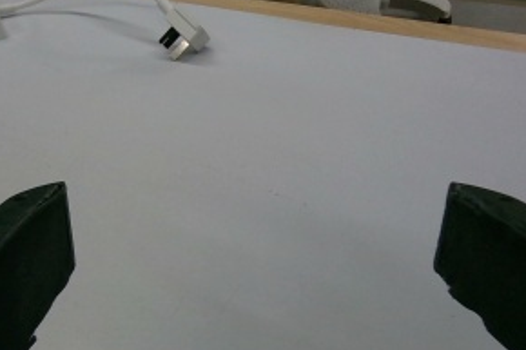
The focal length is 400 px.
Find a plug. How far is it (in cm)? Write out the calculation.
Position in the image: (187, 38)
Edge pixels: (163, 44), (197, 22)
Apparent size = √((197 − 163)² + (44 − 22)²) = 40 px
True size ≈ 3.3 cm
Distance = focal length × true size / apparent size = 400 × 3.3 / 40 = 33.0 cm
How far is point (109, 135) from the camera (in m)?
0.265
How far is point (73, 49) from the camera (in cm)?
36.9
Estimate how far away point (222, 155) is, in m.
0.243
